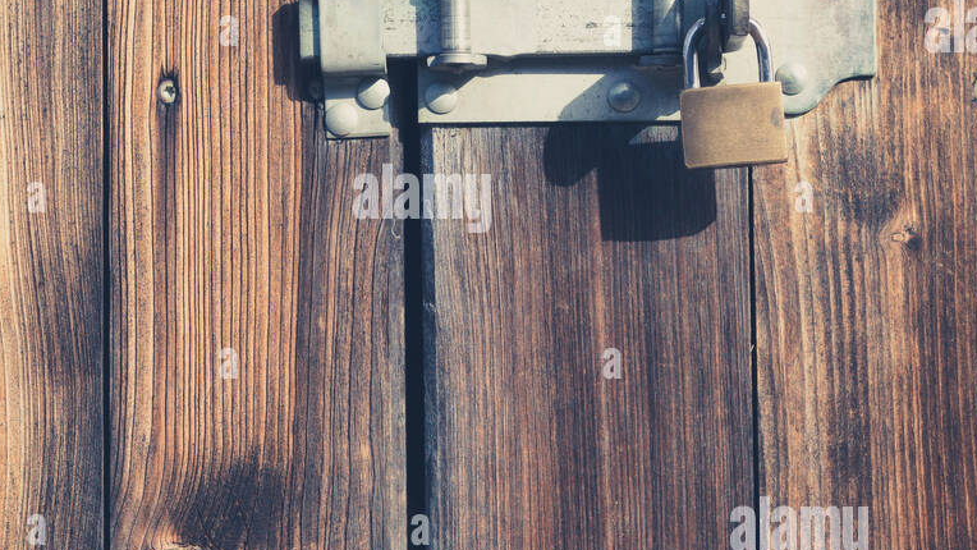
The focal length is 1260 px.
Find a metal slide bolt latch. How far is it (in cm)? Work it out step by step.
Position in the image: (577, 21)
Edges: (303, 30), (876, 5)
Size in the image = √((876 - 303)² + (30 - 5)²) = 574 px
Physical size ≈ 21.9 cm
Depth = focal length × physical size / size in the image = 1260 × 21.9 / 574 = 48.1 cm
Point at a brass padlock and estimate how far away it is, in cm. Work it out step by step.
Position in the image: (730, 111)
Edges: (702, 17), (747, 163)
Size in the image = √((747 - 702)² + (163 - 17)²) = 153 px
Physical size ≈ 5.4 cm
Depth = focal length × physical size / size in the image = 1260 × 5.4 / 153 = 44.5 cm
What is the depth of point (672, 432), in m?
0.491
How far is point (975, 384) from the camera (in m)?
0.490
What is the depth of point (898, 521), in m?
0.491
